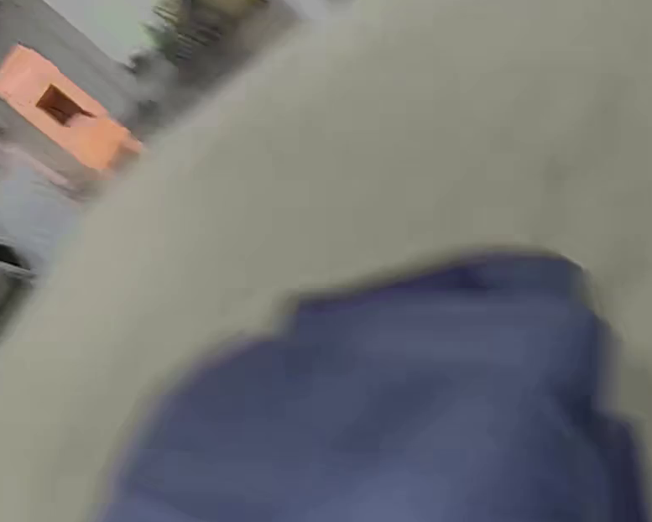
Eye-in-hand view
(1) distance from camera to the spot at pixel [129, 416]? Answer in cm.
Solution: That's 29.7 cm.
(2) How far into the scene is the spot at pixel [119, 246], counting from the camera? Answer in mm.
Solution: Somewhere near 621 mm.
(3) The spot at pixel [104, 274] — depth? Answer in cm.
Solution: 58.6 cm from the camera.
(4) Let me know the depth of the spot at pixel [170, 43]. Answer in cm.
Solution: About 683.5 cm.
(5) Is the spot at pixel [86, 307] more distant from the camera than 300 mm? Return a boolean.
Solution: true
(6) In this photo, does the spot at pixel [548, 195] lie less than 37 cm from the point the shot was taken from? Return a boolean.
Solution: true
